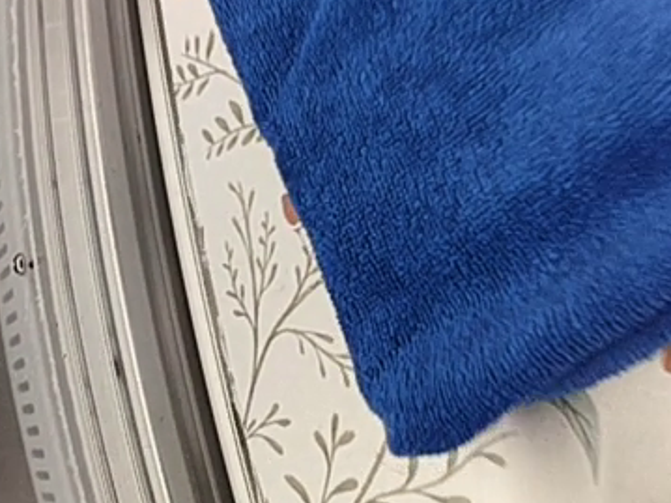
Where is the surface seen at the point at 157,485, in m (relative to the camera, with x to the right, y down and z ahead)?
(-0.061, 0.081, 0.205)

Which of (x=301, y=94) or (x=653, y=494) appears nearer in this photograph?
(x=653, y=494)

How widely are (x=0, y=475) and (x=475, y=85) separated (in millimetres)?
337

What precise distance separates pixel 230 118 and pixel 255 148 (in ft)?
0.046

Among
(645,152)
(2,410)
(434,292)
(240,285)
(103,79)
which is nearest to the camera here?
(645,152)

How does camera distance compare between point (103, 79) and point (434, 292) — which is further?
point (103, 79)

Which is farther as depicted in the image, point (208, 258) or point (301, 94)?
point (208, 258)

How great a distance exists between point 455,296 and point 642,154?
0.042 metres

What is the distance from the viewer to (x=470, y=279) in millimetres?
112

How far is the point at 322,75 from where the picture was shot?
0.441 feet

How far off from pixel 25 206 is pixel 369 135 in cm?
19.8

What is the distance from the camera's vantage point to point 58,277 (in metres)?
0.246

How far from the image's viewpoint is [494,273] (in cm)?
10.9

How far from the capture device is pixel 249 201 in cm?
16.9

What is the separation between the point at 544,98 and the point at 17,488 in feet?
1.055

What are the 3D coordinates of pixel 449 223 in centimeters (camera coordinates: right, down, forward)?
(2.1, -0.5, 11.5)

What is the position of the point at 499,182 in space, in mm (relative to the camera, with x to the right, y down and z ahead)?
(29, -12, 108)

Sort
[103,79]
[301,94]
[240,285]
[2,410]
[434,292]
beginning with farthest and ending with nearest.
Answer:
1. [2,410]
2. [103,79]
3. [240,285]
4. [301,94]
5. [434,292]

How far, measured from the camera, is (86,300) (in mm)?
231

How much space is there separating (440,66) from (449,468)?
0.273ft

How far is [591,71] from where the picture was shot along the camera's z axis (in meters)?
0.096

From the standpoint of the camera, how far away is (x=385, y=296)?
12.4 cm

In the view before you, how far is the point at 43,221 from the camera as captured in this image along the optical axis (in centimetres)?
25.4
